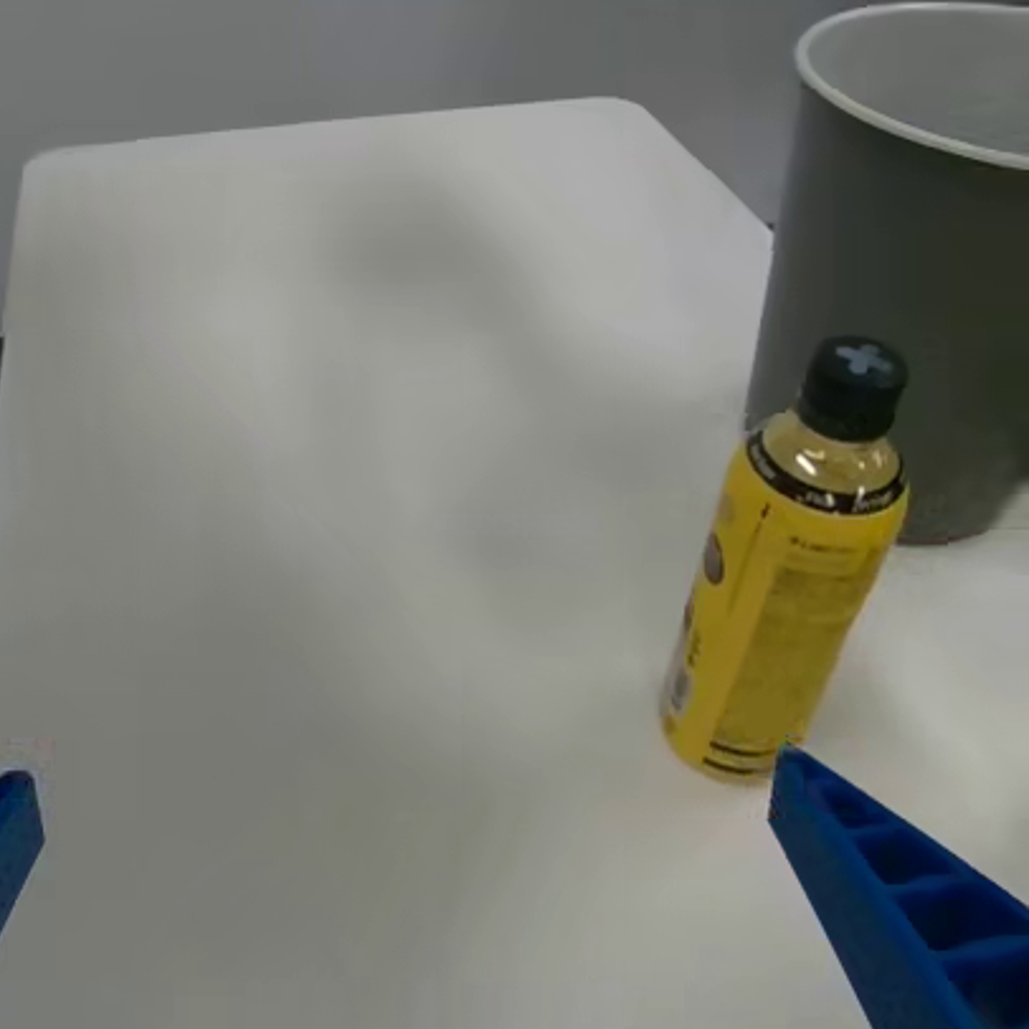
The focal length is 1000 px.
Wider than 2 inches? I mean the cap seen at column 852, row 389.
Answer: no
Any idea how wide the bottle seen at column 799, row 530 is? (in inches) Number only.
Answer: 2.3
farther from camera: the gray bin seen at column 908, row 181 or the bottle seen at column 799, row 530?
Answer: gray bin
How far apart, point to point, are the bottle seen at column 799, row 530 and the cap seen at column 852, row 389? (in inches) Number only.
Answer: 2.1
